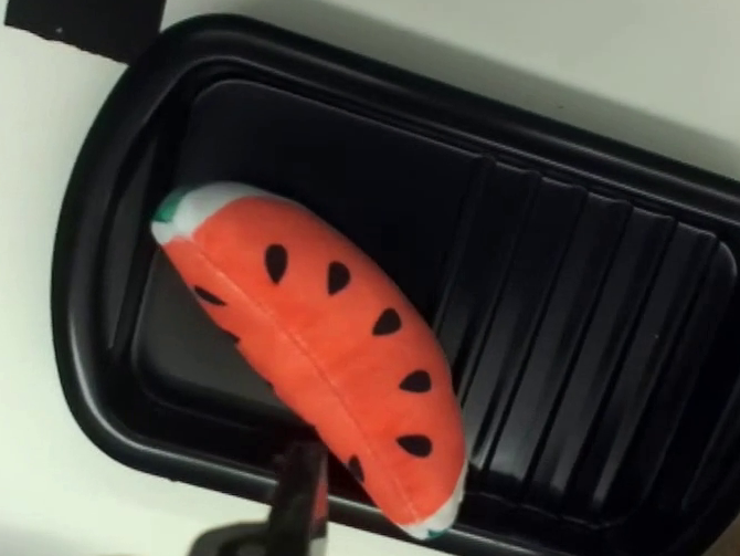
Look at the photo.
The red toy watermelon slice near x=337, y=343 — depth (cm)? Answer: ~25.5 centimetres
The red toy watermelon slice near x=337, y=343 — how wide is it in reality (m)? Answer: ~0.053 metres
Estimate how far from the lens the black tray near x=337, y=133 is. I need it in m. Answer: ~0.281 metres
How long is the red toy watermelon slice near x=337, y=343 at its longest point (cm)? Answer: ~12.4 centimetres
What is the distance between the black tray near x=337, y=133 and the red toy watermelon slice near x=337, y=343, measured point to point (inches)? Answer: ~3.1 inches
